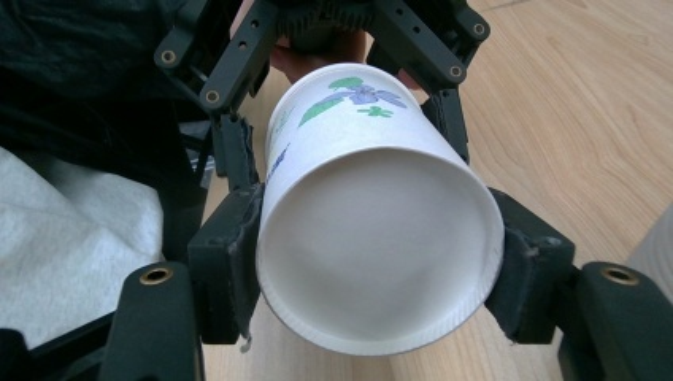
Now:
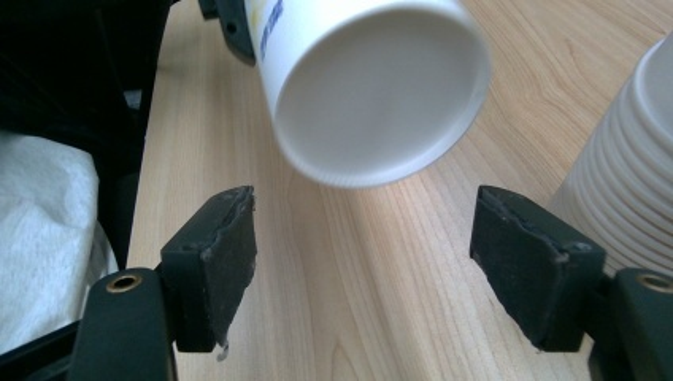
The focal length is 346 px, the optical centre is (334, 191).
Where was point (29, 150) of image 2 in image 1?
[107, 185]
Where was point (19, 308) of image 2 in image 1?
hidden
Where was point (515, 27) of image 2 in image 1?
[571, 91]
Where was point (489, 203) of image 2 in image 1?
on the gripper
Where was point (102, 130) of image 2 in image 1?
[169, 167]
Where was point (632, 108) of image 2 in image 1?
out of view
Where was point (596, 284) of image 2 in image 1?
on the gripper
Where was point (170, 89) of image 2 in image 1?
hidden
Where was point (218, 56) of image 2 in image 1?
hidden
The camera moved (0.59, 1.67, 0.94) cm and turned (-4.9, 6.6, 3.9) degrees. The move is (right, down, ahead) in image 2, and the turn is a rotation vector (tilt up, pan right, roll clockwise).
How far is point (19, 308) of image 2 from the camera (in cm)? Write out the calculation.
In image 1: hidden, so can't triangulate
Estimated depth ≈ 20.7 cm
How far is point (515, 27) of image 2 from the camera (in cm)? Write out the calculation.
In image 1: (571, 91)
Lens distortion: small
Corrected for the turn = (571, 91) rotated by (4.9, -6.6, -3.9) degrees = (515, 52)
Shift in y = 52 − 27 = 25 px
Pixels from centre = 52 − 191 = -139 px
Depth = (focal length × move down − pixels from centre × move ahead) / shift = (346 × 1.67 − (-139) × 0.94) / 25 = (577.82 − (-130.66)) / 25 = 708.48 / 25 = 28.3 cm
